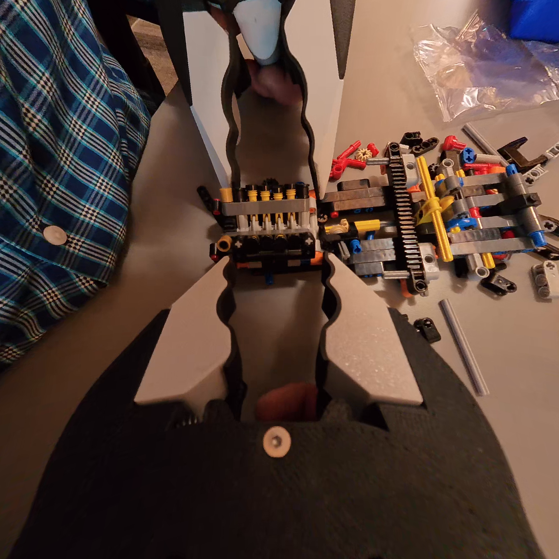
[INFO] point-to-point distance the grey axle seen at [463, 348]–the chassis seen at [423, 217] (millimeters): 81
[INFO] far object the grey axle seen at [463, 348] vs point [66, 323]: point [66, 323]
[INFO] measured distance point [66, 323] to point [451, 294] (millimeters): 260
